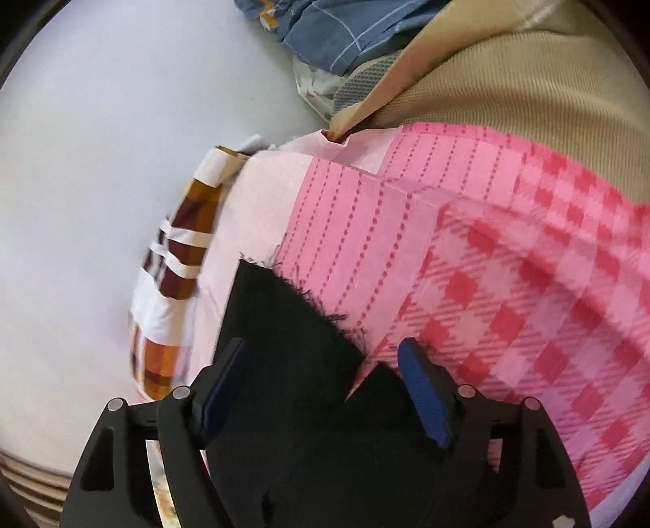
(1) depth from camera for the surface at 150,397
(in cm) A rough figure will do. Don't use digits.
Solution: Forty-two centimetres
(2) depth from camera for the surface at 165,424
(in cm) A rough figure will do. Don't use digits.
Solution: Five centimetres
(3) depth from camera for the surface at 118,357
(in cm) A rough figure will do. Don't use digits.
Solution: Forty-seven centimetres
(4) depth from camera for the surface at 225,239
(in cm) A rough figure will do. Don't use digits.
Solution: Thirty-one centimetres
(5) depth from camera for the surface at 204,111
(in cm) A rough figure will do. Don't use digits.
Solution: Thirty-seven centimetres
